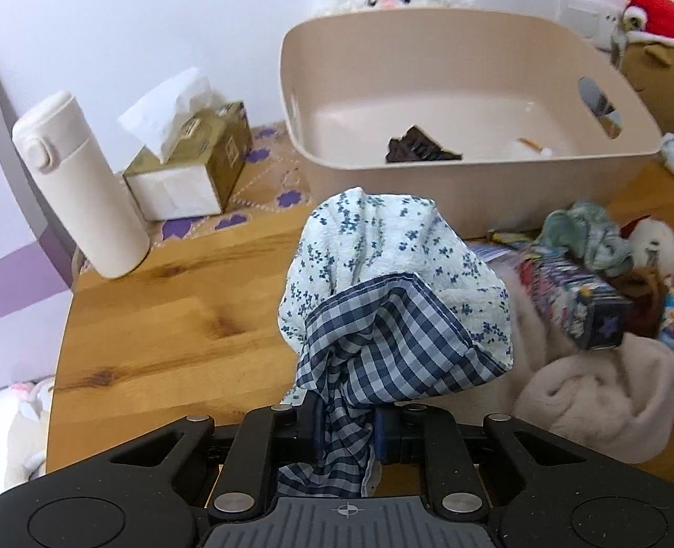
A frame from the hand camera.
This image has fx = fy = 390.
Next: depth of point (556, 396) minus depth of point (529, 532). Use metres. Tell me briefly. The front-to-back separation from point (529, 532) back to point (556, 396) is 0.097m.
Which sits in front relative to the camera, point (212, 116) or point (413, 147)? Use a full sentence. Of point (212, 116) and point (413, 147), the lower depth value goes to point (413, 147).
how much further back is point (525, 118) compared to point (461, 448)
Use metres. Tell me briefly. Along the depth axis, point (525, 118) lies beyond point (461, 448) by 0.306m.
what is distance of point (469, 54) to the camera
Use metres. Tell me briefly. Point (469, 54) sits 0.346m from the camera.
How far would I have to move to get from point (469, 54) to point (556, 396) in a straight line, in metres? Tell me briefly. The Euclidean distance from point (469, 54) to point (556, 396) measures 0.353m.
